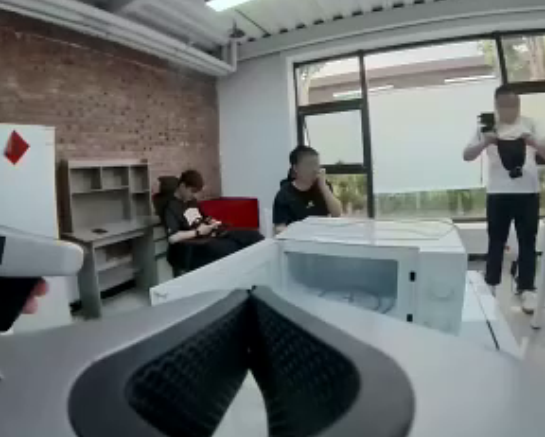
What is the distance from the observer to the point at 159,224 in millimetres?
2720

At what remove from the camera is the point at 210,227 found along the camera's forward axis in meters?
2.56

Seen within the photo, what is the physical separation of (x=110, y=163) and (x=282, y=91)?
2.35 m

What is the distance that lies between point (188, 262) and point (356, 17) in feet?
10.64

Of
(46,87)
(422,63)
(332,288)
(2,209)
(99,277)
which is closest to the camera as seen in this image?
(332,288)

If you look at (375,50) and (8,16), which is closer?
(8,16)

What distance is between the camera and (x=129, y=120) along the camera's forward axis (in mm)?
2679

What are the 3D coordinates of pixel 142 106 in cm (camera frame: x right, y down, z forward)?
(-144.5, -118.9, 280.4)

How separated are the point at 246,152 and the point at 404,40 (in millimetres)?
2559

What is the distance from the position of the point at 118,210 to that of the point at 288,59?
282.2 cm

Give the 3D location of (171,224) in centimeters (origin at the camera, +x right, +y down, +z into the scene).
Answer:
(-87.2, 6.9, 242.3)

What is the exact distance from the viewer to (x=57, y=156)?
2058mm

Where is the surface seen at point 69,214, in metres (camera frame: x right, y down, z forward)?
(-1.717, 0.040, 2.141)

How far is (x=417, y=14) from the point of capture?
249.2 cm

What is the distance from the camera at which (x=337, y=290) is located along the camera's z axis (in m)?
0.90

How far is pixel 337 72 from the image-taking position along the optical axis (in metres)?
3.40

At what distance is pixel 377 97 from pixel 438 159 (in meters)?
1.07

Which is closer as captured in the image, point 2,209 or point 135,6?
point 2,209

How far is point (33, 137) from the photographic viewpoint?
139.6 cm

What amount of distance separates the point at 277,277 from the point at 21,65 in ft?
8.39

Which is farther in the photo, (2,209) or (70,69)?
(70,69)

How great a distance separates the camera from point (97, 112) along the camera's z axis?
2332 millimetres

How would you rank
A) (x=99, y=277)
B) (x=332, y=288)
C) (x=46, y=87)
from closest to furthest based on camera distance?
(x=332, y=288)
(x=46, y=87)
(x=99, y=277)
